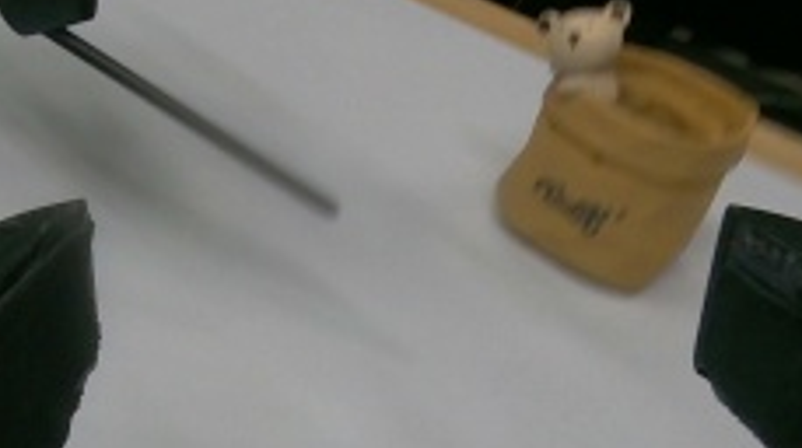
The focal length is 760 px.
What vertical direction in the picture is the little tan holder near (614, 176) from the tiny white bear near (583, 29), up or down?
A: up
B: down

B: down

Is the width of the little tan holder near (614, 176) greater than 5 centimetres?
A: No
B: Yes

B: Yes

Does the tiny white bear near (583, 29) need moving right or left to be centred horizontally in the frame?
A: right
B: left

B: left

